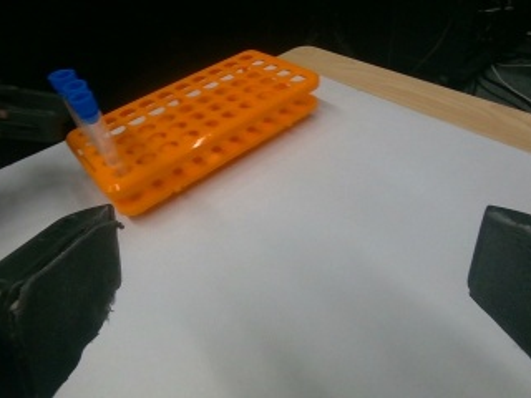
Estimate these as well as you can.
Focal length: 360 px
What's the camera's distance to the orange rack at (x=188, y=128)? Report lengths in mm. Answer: 336 millimeters
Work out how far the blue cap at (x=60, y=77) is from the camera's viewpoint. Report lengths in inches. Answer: 10.8 inches
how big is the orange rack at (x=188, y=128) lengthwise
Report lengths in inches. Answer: 9.4 inches
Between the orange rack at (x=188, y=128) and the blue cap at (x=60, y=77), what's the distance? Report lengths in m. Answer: 0.110 meters
